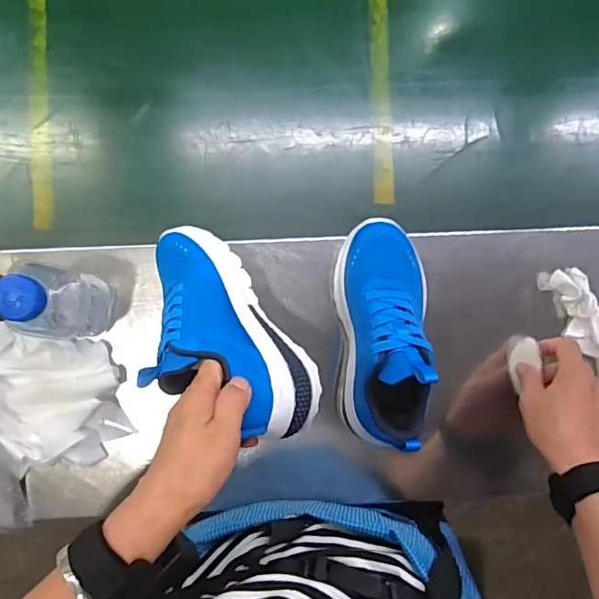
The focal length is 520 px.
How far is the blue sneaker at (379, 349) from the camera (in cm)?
45.0
